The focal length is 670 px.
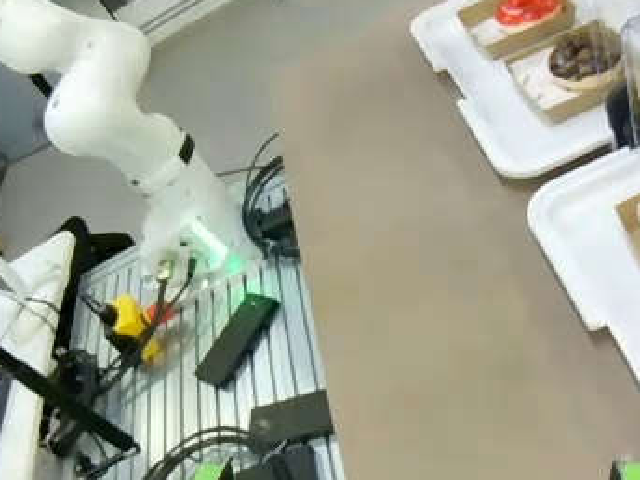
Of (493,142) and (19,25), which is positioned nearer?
(493,142)

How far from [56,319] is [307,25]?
98.35 inches

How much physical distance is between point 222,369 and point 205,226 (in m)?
0.243

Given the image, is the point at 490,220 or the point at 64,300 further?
the point at 64,300

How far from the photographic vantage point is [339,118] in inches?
37.74

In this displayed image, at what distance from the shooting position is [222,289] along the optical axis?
3.436 feet

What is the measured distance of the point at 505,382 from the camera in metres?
0.545

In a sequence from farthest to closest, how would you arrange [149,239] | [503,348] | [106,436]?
[149,239], [106,436], [503,348]

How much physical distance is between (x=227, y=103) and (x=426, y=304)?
8.610 ft

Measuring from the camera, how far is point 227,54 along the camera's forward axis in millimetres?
3551

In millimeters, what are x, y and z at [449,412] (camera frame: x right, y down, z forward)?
(109, 146, 553)

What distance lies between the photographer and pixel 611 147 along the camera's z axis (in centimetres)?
66.4

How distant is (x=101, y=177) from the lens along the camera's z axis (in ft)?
11.063

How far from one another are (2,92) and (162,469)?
4.132m

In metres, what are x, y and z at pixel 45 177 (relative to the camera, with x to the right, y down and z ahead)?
(-1.650, -0.389, 3.825)

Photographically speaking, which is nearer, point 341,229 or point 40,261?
point 341,229

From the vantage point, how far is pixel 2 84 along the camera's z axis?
4170 mm

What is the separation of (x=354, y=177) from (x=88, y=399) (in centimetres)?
53.1

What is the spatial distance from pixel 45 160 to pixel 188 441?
3638mm

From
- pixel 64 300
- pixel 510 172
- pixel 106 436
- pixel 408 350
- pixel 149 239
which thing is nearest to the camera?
pixel 408 350

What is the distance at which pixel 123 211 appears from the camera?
2.982 metres

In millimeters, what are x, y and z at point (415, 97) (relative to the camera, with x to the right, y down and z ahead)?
(128, -195, 902)

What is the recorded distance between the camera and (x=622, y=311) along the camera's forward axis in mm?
526
